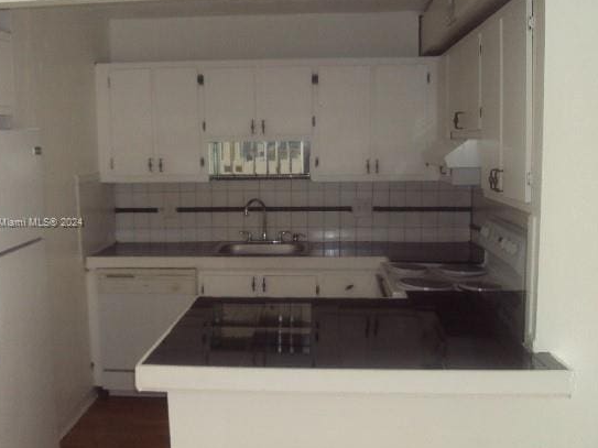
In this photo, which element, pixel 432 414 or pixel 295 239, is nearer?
pixel 432 414

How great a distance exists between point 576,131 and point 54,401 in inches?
108

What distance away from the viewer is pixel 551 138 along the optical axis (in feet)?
6.77

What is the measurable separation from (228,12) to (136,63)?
0.72 metres

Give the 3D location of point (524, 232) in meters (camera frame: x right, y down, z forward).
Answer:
(1.03, 0.04, 2.94)

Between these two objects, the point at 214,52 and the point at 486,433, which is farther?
the point at 214,52

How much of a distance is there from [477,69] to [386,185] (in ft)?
5.56

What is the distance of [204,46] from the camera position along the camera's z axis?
4.53 meters

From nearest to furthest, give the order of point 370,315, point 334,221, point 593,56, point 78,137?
point 593,56 < point 370,315 < point 78,137 < point 334,221

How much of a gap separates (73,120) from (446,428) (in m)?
2.85

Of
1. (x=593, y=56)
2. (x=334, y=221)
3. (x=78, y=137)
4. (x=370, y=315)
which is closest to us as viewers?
(x=593, y=56)

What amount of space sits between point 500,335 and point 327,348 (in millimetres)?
673

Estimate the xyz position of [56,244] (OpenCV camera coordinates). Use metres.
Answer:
(-1.38, 0.12, 3.61)

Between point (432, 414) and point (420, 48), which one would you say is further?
point (420, 48)

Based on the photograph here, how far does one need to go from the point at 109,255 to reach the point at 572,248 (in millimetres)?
2959

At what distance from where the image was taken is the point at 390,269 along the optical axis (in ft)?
12.4

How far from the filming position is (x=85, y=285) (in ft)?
13.5

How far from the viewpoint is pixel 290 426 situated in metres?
2.23

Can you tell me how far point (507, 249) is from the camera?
10.1 feet

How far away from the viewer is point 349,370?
2081mm

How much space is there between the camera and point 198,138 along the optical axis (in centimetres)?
432

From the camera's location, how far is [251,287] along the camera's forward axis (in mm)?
4123

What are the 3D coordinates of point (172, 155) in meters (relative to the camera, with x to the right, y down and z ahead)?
(-0.87, -0.47, 4.34)
